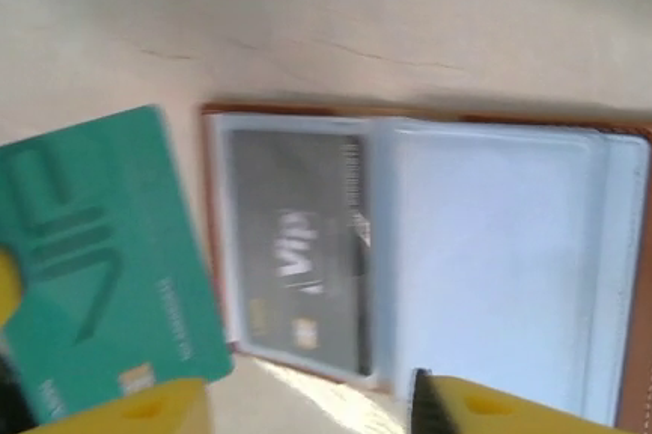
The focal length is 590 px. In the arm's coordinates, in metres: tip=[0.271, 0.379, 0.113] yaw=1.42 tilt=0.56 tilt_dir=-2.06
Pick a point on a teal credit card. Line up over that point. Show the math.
Teal credit card: at (118, 317)
Where the gripper would land: (476, 227)
Error right in the image: about -0.072 m
Error up in the image: about -0.016 m
Image right, in the arm's axes = (cos(yaw), sin(yaw)) = (cos(1.42), sin(1.42)) = (0.150, 0.989)
Image up, in the arm's axes = (-sin(yaw), cos(yaw)) = (-0.989, 0.150)
Move = error right * image right + error up * image up = -0.072 * (0.150, 0.989) + (-0.016) * (-0.989, 0.150) = (0.005, -0.074) m
New position = tip + move = (0.271, 0.379) + (0.005, -0.074) = (0.276, 0.305) m
Length of the move = sqrt(0.005^2 + (-0.074)^2) = 0.074 m
Lined up before moving (within 0.02 m)? 0.074 >= 0.02, so no
